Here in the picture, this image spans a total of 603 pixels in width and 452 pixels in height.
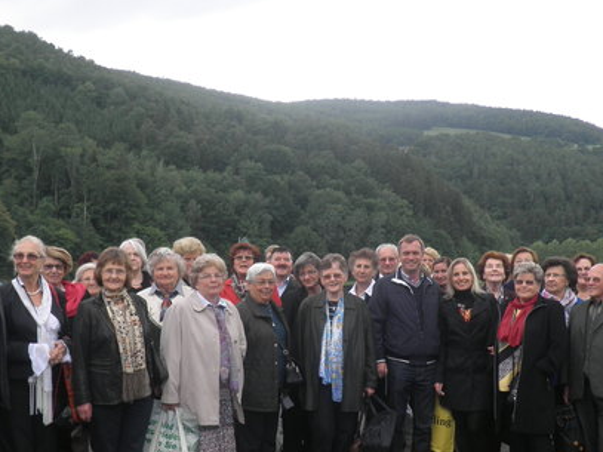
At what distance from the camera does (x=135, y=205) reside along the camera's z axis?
7605cm

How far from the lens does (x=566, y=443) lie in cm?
557

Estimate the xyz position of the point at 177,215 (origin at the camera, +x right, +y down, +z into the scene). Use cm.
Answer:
(-1362, -110, 7791)

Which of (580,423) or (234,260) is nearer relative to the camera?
(580,423)

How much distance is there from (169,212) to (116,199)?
19.1 ft

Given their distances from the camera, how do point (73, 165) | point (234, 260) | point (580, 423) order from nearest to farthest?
point (580, 423), point (234, 260), point (73, 165)

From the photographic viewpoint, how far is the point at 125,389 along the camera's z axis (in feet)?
15.6

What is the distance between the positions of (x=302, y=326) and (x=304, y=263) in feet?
4.00

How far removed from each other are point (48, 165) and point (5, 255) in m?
23.2

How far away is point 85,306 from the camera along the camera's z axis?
15.7 ft

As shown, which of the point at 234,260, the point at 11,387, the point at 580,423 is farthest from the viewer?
the point at 234,260

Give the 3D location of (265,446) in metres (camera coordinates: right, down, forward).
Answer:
(-0.29, 1.78, 5.64)

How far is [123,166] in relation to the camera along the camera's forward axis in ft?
263

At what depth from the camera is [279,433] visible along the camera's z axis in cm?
806

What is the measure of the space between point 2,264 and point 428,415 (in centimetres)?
5812

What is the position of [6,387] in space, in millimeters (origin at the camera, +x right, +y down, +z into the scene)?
(-1864, 1024, 4486)

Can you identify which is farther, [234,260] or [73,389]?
[234,260]

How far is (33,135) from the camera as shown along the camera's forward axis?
263ft

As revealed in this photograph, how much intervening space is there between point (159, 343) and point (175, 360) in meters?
0.21

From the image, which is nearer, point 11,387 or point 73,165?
point 11,387

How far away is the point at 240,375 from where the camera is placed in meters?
5.34

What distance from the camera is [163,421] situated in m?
5.07

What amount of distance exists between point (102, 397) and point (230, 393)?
0.98 m
